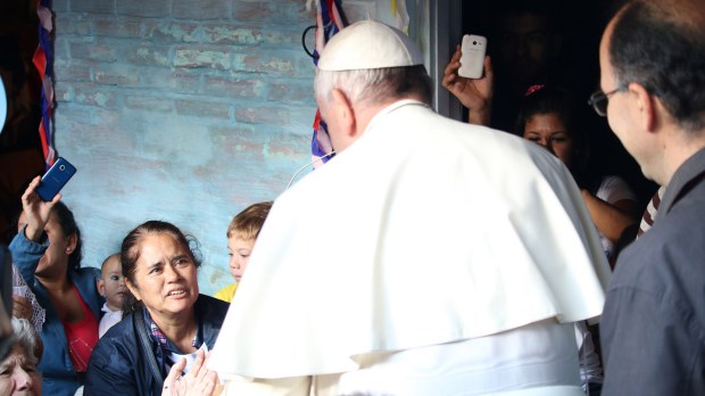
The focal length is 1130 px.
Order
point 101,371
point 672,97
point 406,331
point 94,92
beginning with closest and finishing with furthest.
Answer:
point 672,97
point 406,331
point 101,371
point 94,92

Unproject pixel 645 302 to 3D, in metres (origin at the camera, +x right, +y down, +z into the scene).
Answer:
(0.52, 0.19, 2.02)

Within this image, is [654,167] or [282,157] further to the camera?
[282,157]

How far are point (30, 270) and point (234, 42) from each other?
126 cm

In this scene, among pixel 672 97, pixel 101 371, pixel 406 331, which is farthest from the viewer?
pixel 101 371

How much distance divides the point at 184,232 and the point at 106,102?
0.72 metres

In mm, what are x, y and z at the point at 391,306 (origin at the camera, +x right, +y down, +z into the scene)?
(96, 267, 2785)

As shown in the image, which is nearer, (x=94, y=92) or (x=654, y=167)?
(x=654, y=167)

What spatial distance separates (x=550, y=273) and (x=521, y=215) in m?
0.18

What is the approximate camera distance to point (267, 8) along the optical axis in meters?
4.67

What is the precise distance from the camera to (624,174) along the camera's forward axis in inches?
203

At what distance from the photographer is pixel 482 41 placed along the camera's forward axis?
454 cm

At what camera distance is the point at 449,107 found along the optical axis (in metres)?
4.84

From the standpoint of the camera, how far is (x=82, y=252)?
203 inches

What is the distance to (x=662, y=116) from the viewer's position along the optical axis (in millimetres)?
2139

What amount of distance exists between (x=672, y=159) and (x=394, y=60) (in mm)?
1180

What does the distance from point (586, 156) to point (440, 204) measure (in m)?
1.91

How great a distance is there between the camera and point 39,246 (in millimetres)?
4566

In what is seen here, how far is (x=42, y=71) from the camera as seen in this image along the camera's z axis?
204 inches

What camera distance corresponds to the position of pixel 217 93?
4844 mm

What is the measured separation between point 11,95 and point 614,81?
3.57 metres

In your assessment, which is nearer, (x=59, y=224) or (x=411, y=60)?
(x=411, y=60)

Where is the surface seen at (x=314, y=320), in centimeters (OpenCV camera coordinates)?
(-9, 30, 278)
